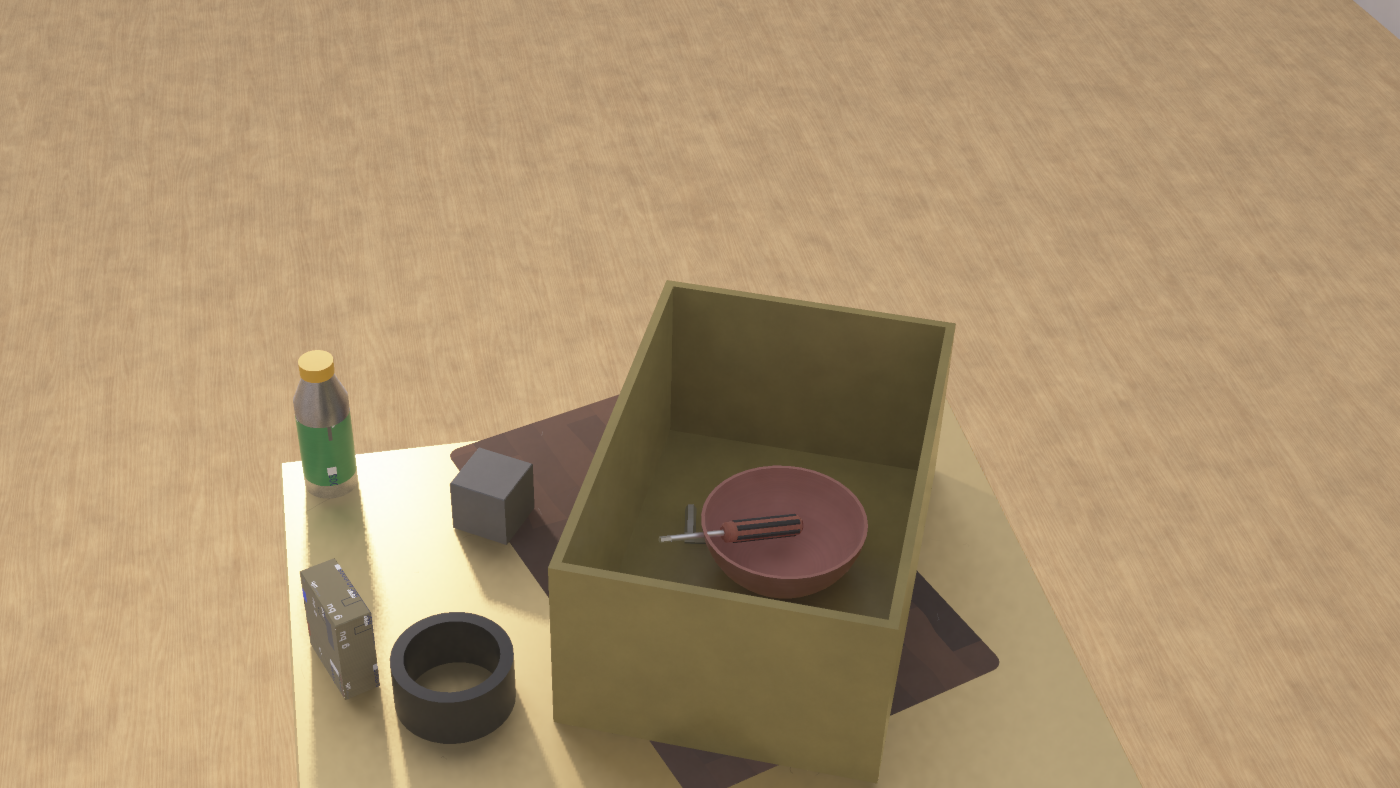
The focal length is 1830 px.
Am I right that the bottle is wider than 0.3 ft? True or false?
false
